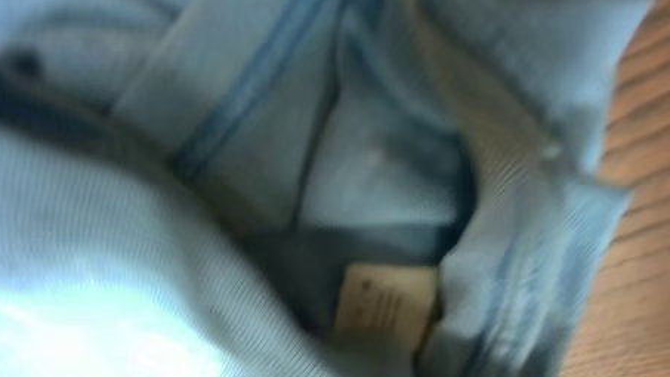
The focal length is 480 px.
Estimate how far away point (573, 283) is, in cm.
15.2
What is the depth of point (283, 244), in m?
0.15
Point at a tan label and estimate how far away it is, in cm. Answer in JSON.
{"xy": [389, 291], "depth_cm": 15.5}
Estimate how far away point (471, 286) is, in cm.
14.9
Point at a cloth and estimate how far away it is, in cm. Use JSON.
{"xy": [166, 151], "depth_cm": 14.0}
